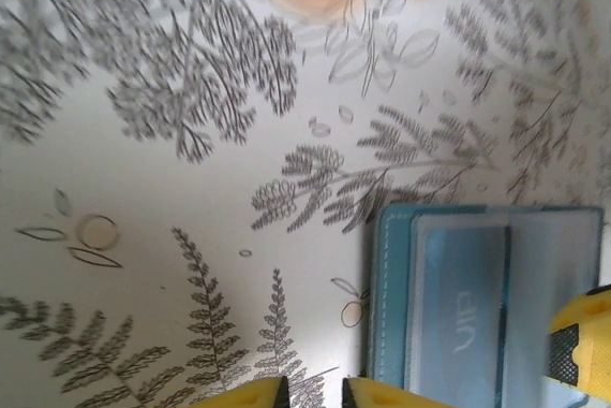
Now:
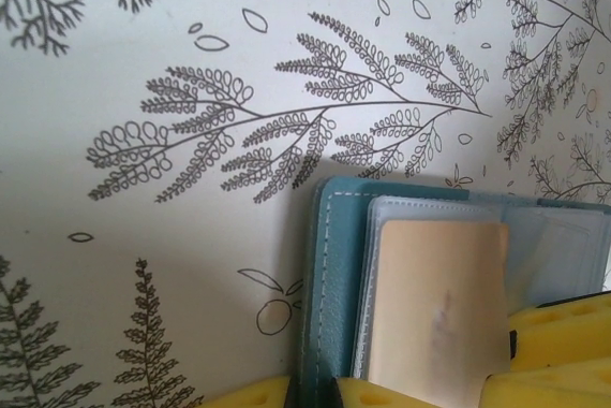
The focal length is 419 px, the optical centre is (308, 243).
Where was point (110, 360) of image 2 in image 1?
[255, 335]
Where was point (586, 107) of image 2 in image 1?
[577, 161]
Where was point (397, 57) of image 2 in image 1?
[433, 132]
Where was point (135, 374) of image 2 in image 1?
[268, 346]
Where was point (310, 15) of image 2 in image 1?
[378, 108]
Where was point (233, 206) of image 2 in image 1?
[330, 235]
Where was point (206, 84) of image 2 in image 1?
[317, 156]
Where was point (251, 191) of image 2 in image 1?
[340, 225]
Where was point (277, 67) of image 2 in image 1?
[358, 143]
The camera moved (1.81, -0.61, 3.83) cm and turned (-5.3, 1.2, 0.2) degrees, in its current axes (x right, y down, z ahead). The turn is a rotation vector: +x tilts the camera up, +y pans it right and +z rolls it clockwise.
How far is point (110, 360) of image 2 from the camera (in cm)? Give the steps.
Same point in image 1: (255, 335)
Lens distortion: small
With the camera's turn undone = (255, 335) rotated by (5.3, -1.2, -0.2) degrees = (247, 295)
Parallax in x = 247 - 110 = 137 px
Pixels from centre = 247 - 308 = -61 px
Depth = (focal length × move right - pixels from centre × move ahead) / parallax = (419 × 1.81 - (-61) × 3.83) / 137 = (758.39 - (-233.63)) / 137 = 992.02 / 137 = 7.2 cm
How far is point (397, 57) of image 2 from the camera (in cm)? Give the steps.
Same point in image 1: (433, 132)
Lens distortion: small
With the camera's turn undone = (433, 132) rotated by (5.3, -1.2, -0.2) degrees = (427, 90)
Parallax in y = 90 - 57 = 33 px
Pixels from centre = 90 - 243 = -153 px
Depth = (focal length × move down - pixels from centre × move ahead) / parallax = (419 × (-0.61) - (-153) × 3.83) / 33 = (-255.59 - (-585.99)) / 33 = 330.4 / 33 = 10.0 cm
